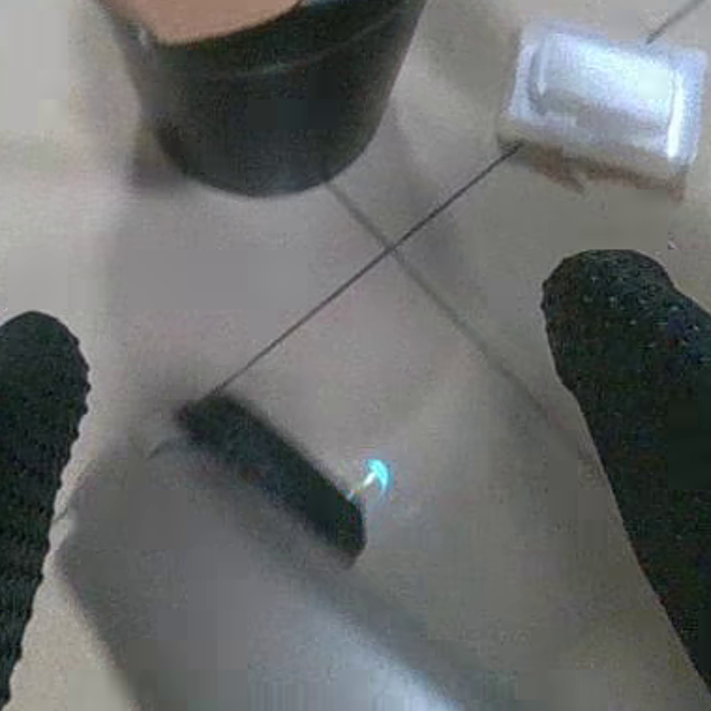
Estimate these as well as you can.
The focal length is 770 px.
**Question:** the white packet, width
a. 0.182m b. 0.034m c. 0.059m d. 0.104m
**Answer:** d

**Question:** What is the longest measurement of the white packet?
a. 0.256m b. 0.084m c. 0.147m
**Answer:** c

